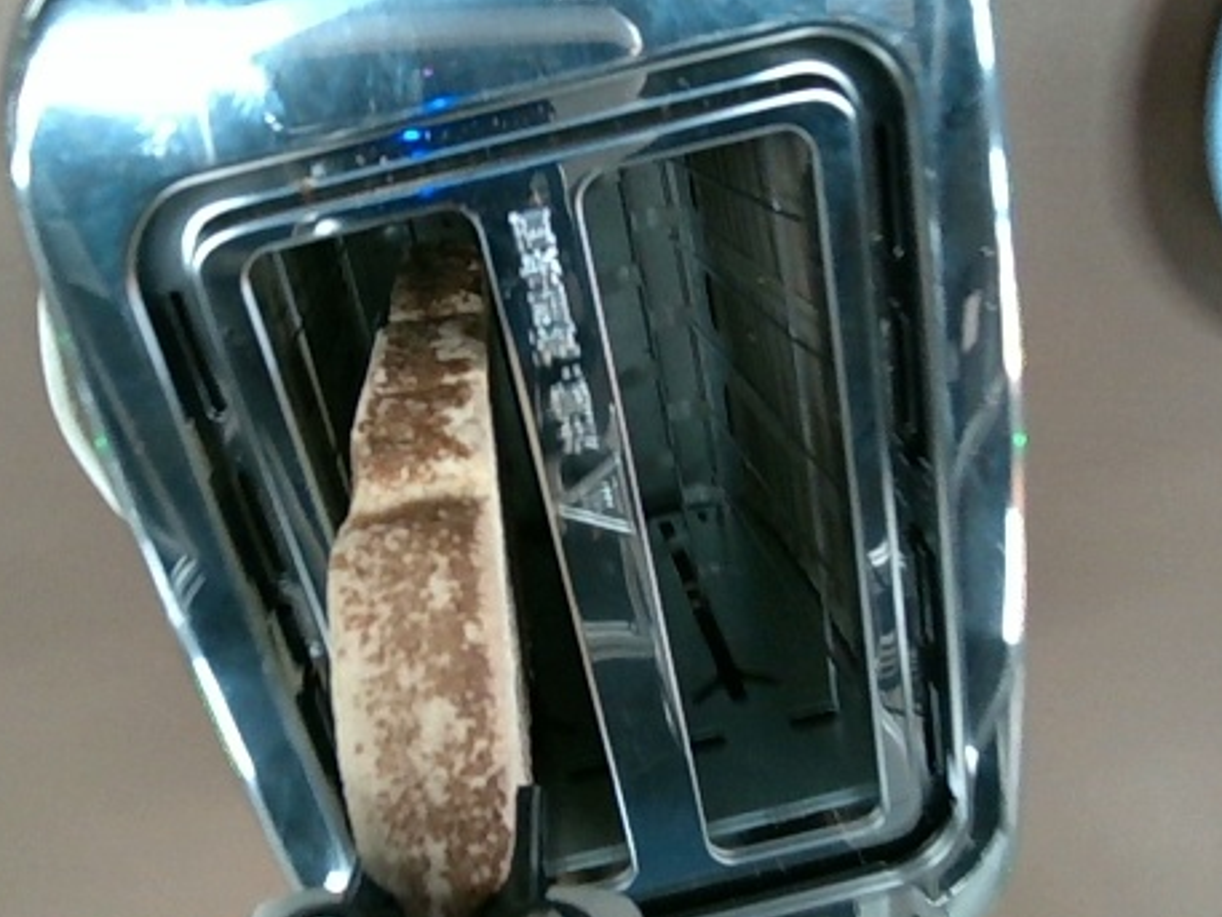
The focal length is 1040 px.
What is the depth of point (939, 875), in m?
0.214
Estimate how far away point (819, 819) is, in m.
0.212
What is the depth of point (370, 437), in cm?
14.7
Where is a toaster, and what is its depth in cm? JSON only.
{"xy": [659, 54], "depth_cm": 14.7}
